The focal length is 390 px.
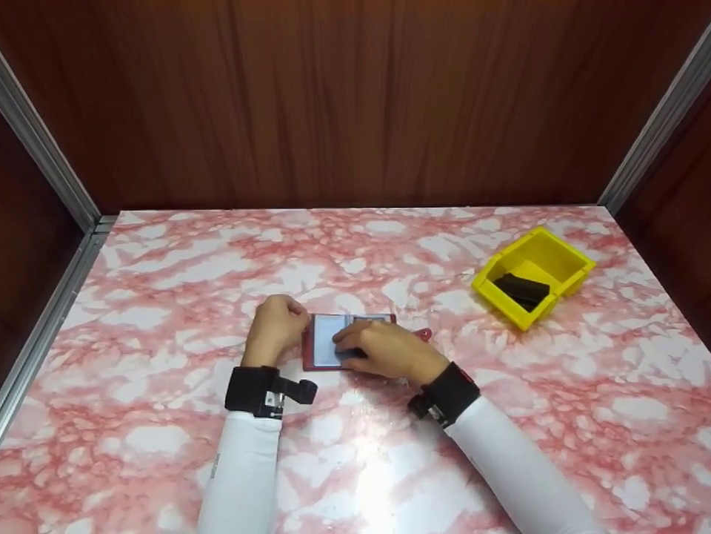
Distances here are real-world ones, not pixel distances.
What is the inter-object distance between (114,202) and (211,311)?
38.5 centimetres

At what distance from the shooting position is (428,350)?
528 mm

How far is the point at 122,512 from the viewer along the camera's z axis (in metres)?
0.488

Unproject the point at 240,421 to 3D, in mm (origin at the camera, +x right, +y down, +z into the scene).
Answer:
(-133, 178, 453)

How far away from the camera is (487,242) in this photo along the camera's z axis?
2.698 ft

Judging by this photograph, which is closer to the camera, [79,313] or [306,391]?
[306,391]

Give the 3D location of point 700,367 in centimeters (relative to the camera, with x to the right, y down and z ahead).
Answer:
(57.7, 16.9, 63.8)

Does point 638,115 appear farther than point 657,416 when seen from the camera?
Yes

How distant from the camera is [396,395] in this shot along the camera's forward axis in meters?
0.597

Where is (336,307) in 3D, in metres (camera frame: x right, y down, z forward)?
(-0.034, 0.072, 0.694)

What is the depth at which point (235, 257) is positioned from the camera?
772mm

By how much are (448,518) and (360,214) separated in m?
0.587

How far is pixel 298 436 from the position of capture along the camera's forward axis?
1.810ft

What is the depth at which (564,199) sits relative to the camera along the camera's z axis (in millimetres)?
939

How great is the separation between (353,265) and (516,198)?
0.454m

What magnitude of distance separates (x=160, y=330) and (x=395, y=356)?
40.3cm

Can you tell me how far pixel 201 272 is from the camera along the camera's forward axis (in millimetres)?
745

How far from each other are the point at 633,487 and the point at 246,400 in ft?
1.730

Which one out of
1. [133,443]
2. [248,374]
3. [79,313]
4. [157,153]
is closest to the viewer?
[248,374]

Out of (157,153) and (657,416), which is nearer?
(657,416)

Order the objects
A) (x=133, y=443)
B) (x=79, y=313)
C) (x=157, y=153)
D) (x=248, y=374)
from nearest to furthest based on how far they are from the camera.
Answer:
(x=248, y=374) < (x=133, y=443) < (x=79, y=313) < (x=157, y=153)

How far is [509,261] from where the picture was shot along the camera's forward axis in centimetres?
76.0

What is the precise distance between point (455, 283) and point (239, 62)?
54.4 cm
